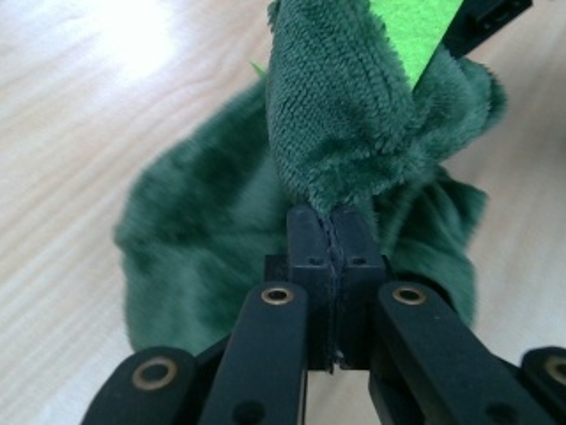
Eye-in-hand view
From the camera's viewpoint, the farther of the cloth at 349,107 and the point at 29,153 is the point at 29,153.
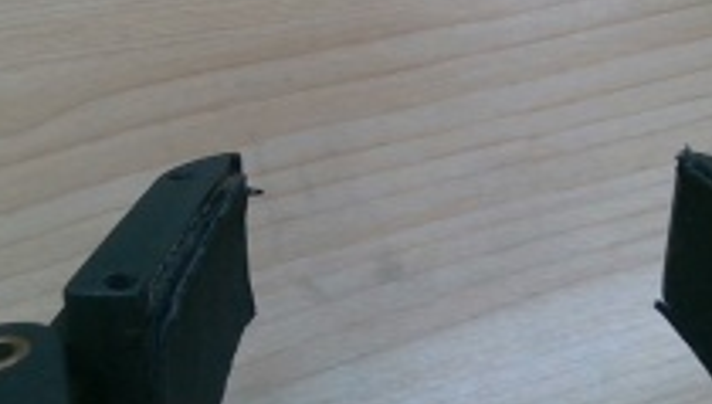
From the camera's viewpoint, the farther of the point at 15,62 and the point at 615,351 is the point at 15,62.
